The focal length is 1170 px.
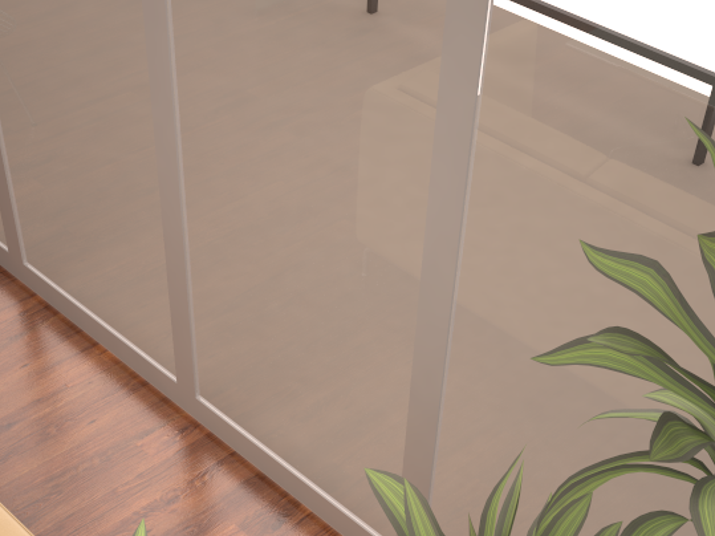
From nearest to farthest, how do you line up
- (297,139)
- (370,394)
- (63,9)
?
(297,139)
(370,394)
(63,9)

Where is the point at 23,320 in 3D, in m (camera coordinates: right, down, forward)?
(-1.24, 0.19, 4.36)

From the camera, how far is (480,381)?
2.77 m

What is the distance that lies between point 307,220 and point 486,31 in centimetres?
83

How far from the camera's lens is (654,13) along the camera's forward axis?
6.83ft

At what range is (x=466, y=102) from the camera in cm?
246

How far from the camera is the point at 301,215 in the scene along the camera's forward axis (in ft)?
9.96

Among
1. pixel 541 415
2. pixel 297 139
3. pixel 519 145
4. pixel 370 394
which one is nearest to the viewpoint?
pixel 519 145

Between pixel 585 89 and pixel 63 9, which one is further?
pixel 63 9

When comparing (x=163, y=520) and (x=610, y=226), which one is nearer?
(x=610, y=226)

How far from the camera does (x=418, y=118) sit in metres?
2.59

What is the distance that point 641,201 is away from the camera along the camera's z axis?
2.24m

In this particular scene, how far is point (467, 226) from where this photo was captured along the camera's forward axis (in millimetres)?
2607

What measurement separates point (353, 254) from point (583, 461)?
768mm

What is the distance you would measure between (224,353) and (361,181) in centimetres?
101

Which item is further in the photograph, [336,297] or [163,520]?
[163,520]

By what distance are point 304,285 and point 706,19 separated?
1.41 meters

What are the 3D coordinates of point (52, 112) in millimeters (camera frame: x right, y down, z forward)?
(-956, -480, 3791)

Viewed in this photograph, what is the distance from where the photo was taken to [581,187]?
233 cm

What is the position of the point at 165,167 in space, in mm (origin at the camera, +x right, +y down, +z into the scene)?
(-547, -279, 3416)

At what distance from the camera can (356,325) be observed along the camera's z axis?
120 inches

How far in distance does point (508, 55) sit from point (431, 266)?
56cm

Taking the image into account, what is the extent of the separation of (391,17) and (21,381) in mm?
2173
